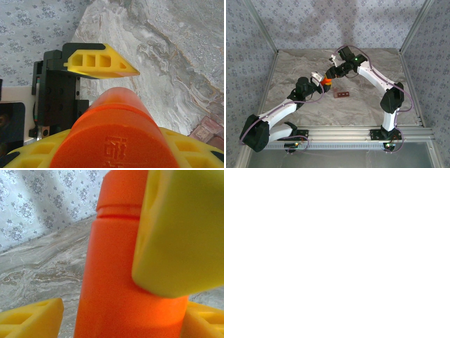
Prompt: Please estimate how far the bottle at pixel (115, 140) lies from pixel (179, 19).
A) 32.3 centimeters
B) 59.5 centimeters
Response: A) 32.3 centimeters

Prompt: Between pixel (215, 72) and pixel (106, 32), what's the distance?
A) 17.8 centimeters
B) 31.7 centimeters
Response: B) 31.7 centimeters

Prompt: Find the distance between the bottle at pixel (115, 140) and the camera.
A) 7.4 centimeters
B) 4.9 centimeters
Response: B) 4.9 centimeters

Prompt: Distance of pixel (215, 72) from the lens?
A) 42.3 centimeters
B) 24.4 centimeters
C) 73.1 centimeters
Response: B) 24.4 centimeters

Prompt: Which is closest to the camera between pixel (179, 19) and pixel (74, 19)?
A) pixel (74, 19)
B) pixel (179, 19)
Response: B) pixel (179, 19)

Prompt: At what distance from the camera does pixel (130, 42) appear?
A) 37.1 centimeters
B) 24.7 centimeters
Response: A) 37.1 centimeters

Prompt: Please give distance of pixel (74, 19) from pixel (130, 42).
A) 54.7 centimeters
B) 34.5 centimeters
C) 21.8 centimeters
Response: B) 34.5 centimeters

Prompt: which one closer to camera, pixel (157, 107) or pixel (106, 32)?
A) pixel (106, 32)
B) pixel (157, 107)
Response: B) pixel (157, 107)

